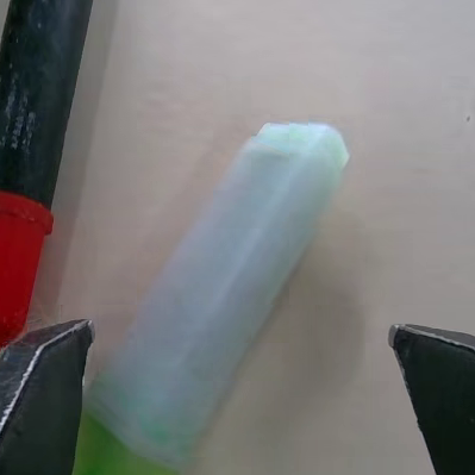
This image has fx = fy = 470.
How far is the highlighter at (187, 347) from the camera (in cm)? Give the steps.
True size ≈ 2.6 cm
Edges: (136, 318), (235, 375)
Apparent size = √((235 - 136)² + (375 - 318)²) = 114 px
Distance from the camera = focal length × true size / apparent size = 470 × 2.6 / 114 = 10.7 cm
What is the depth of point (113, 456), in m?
0.096
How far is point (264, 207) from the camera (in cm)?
10.6
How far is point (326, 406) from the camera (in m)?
0.108
